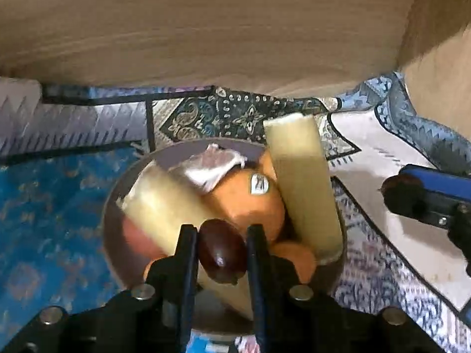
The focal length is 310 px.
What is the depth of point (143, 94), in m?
0.298
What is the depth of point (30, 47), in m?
0.233
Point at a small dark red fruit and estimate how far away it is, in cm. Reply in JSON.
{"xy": [222, 247], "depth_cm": 10.6}
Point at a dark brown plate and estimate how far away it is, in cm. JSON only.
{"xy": [213, 317], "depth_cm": 17.8}
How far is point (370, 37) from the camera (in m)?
0.376
